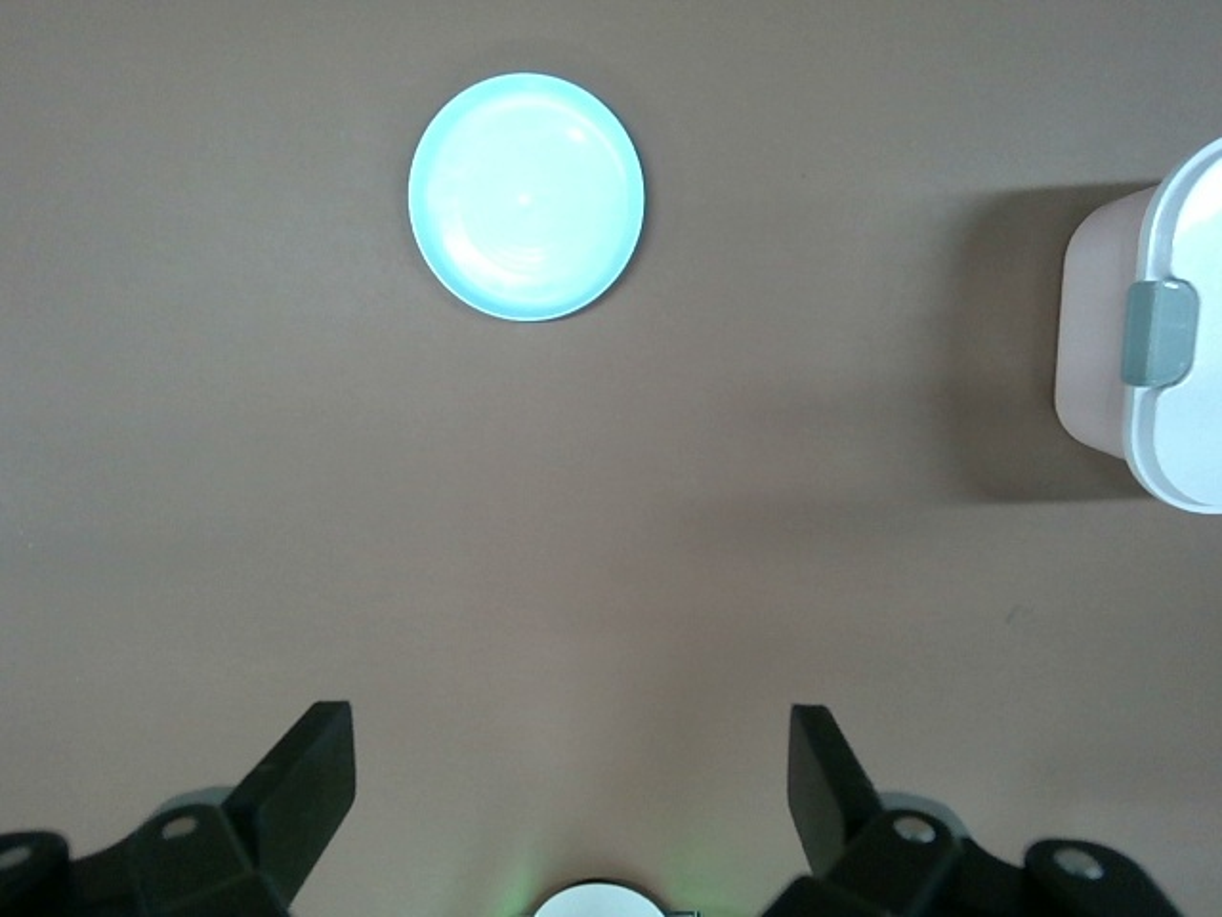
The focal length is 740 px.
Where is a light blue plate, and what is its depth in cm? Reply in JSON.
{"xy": [524, 182], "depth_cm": 58.7}
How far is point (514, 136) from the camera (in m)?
0.580
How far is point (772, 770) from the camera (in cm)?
68.8
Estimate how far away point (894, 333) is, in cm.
60.9
